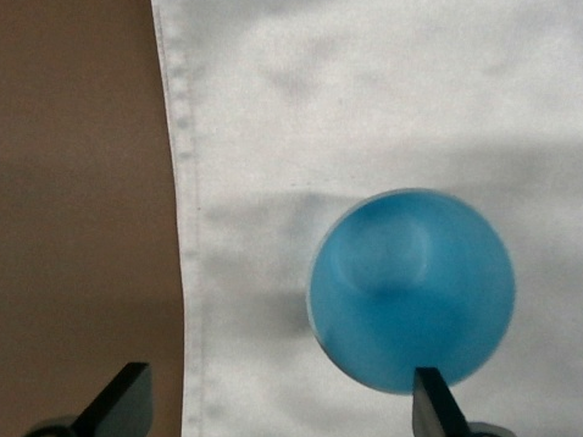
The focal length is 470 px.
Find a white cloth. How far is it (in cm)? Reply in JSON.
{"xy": [431, 48], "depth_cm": 24.0}
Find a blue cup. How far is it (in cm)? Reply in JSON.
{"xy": [411, 288], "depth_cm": 25.0}
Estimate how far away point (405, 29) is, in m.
0.238
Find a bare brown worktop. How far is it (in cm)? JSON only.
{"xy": [34, 182], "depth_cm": 25.2}
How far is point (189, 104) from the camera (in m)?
0.240
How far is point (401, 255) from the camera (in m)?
0.250
